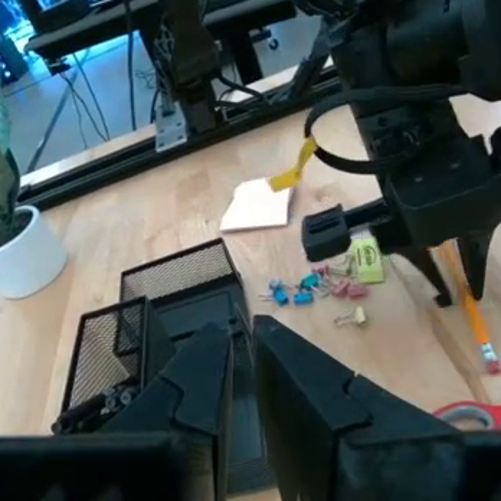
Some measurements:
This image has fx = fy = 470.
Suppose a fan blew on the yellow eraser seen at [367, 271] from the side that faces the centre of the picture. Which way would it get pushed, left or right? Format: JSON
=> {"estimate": "right"}
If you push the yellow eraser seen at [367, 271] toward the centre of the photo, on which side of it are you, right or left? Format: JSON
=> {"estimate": "right"}
